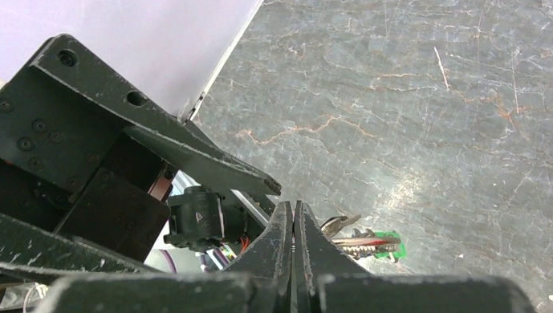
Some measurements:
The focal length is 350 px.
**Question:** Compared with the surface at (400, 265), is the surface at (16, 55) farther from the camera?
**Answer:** Yes.

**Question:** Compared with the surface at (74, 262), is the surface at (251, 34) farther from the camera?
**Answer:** Yes.

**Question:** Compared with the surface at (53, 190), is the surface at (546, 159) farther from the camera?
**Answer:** Yes.

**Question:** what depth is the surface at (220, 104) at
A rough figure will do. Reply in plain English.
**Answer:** The depth at the surface at (220, 104) is 69 cm.

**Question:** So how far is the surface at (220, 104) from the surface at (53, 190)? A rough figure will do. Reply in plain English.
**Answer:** The Euclidean distance from the surface at (220, 104) to the surface at (53, 190) measures 52 cm.

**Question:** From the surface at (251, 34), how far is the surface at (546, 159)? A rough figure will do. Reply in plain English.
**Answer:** Straight-line distance, the surface at (251, 34) to the surface at (546, 159): 52 cm.

